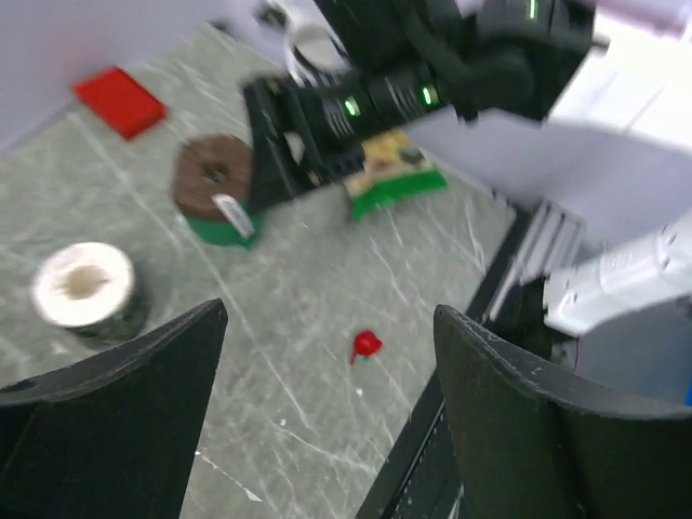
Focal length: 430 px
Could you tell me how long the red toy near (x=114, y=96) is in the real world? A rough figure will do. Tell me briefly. Probably 12 cm.
